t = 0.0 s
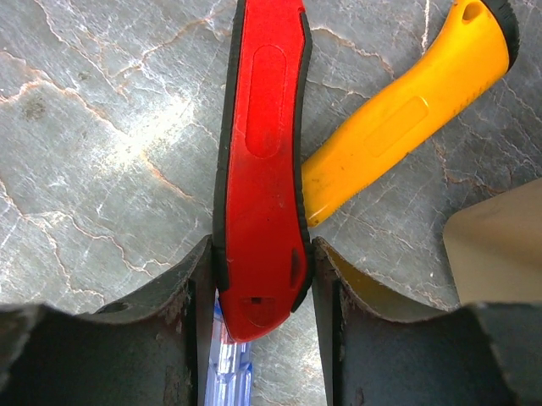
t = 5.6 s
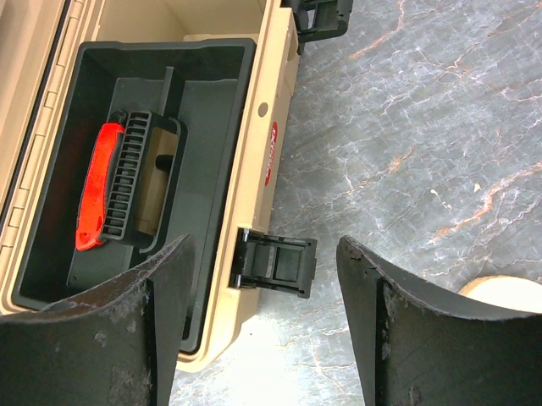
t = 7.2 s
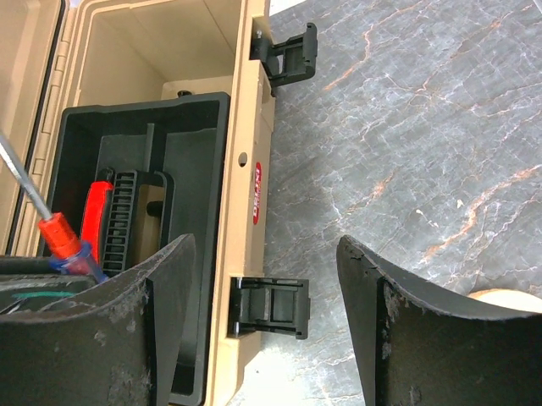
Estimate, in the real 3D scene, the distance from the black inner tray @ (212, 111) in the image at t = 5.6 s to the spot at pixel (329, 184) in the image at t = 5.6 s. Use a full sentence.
Going straight from the black inner tray @ (212, 111) in the image at t = 5.6 s to the spot at pixel (329, 184) in the image at t = 5.6 s covers 17.8cm.

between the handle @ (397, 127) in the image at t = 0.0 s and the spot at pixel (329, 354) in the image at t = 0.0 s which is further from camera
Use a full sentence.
Of the handle @ (397, 127) in the image at t = 0.0 s and the spot at pixel (329, 354) in the image at t = 0.0 s, the one with the larger depth is the handle @ (397, 127) in the image at t = 0.0 s.

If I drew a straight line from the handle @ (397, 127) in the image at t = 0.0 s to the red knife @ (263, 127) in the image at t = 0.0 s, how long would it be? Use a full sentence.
The handle @ (397, 127) in the image at t = 0.0 s and the red knife @ (263, 127) in the image at t = 0.0 s sit about 5.7cm from each other.

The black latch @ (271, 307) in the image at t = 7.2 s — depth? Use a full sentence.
The range from the camera to the black latch @ (271, 307) in the image at t = 7.2 s is 31.0cm.

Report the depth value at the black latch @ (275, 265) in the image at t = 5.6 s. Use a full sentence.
The black latch @ (275, 265) in the image at t = 5.6 s lies at roughly 30.5cm from the camera.

